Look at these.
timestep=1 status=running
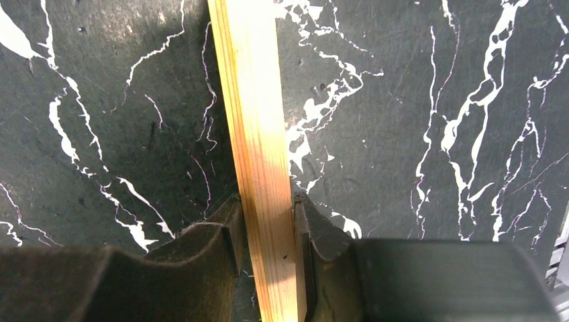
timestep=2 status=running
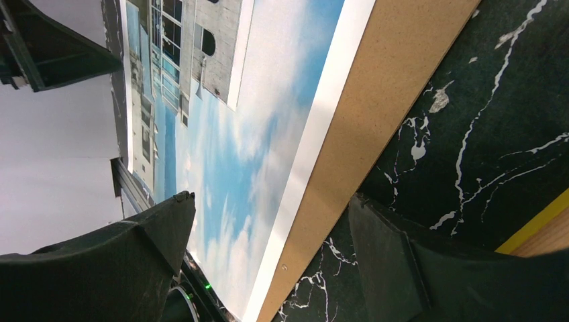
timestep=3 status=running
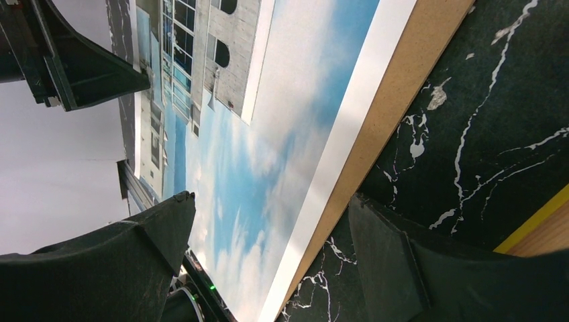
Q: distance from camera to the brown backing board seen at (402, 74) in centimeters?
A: ~11.5 cm
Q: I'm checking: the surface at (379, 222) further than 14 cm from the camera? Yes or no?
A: no
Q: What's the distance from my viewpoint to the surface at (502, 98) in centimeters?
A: ~9.6 cm
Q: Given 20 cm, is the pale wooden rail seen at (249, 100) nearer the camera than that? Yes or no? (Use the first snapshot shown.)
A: yes
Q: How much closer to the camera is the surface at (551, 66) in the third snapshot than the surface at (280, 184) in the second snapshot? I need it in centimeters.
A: 10.4 cm
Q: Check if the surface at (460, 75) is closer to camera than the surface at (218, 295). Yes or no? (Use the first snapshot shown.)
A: no
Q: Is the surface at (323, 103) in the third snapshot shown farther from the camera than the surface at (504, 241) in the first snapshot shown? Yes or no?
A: no
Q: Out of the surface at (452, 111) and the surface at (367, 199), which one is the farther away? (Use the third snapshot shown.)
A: the surface at (367, 199)
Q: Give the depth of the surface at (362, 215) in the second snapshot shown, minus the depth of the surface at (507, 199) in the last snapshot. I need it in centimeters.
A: 2.3 cm
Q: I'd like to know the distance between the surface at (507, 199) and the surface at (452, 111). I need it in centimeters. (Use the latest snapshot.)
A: ~3.7 cm
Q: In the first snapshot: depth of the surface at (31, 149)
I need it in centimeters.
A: ~12.0 cm
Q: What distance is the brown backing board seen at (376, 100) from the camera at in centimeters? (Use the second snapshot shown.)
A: ~12.7 cm
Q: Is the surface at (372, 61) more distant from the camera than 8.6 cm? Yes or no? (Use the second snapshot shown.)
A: yes
